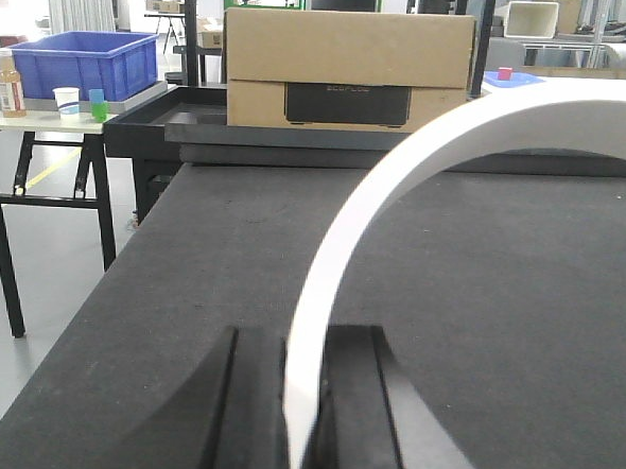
closer: the surface at [468, 24] or the surface at [76, 62]:
the surface at [468, 24]
camera-to-surface at [361, 105] distance:
101 centimetres
nearest pick (the surface at [317, 115], the surface at [174, 208]):
the surface at [174, 208]
the surface at [394, 115] depth from viewpoint:
102 centimetres
